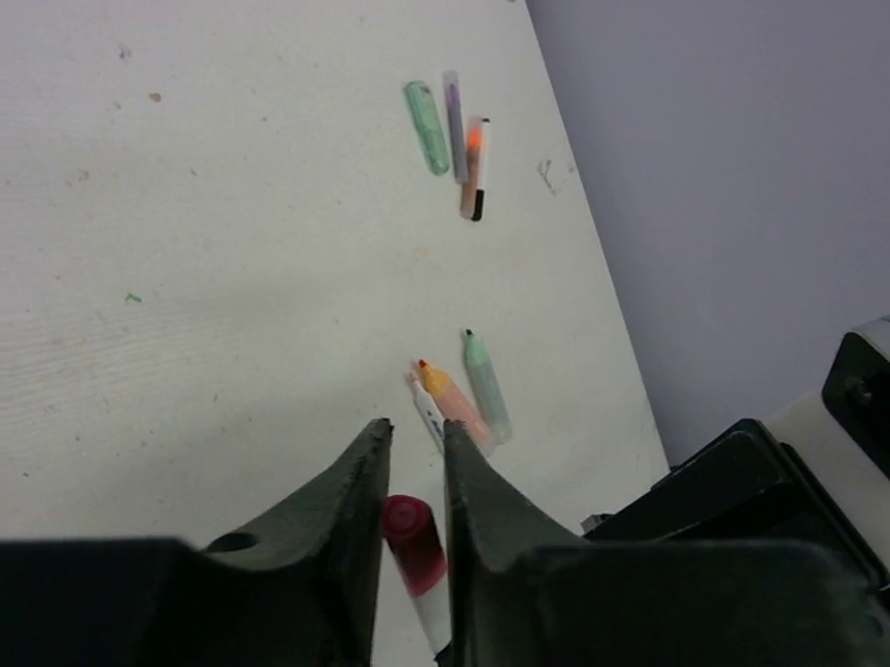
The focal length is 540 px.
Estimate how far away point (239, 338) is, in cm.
32.7
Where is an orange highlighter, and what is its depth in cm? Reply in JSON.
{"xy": [448, 396], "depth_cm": 43.0}
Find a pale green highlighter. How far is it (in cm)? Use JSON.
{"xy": [486, 386], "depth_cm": 46.8}
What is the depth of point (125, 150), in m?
0.299
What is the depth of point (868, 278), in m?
0.597
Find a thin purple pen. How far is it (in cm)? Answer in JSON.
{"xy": [454, 104], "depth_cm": 53.2}
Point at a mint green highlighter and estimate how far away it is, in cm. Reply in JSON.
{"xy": [426, 107], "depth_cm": 49.1}
